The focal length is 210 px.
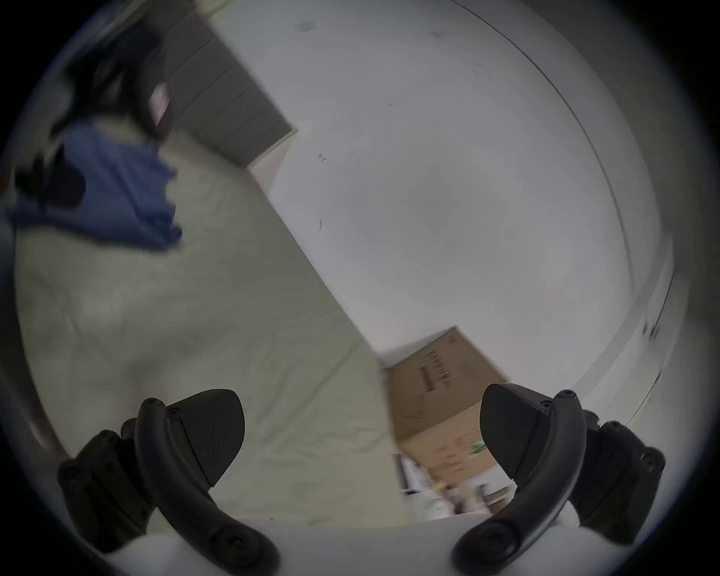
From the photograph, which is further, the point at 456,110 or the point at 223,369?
the point at 456,110

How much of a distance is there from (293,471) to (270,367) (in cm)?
21.5

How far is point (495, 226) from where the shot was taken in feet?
3.453

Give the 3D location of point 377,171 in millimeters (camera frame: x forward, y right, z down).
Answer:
(1050, 98, -639)

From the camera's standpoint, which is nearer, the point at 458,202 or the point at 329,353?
the point at 329,353

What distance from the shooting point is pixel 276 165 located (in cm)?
107.0

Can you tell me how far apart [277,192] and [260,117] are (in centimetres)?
45.5

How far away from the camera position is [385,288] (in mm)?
1171

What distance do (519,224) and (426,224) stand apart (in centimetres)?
61.7

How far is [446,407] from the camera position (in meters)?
0.691

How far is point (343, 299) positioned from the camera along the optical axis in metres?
1.192

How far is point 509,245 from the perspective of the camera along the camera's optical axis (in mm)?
1064

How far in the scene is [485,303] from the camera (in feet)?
3.757

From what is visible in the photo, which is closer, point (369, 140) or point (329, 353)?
point (329, 353)

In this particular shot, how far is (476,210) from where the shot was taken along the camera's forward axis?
1046 mm

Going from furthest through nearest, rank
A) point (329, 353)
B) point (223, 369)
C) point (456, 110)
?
1. point (456, 110)
2. point (329, 353)
3. point (223, 369)

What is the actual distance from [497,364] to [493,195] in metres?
1.101

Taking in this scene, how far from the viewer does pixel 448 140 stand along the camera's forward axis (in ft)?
3.200

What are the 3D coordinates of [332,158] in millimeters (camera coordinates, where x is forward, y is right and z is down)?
(1049, -155, -726)

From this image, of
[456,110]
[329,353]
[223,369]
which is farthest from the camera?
[456,110]

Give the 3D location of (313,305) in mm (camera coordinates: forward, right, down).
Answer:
(802, -176, 65)

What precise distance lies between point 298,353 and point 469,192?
1170 millimetres

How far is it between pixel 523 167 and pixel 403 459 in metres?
1.667
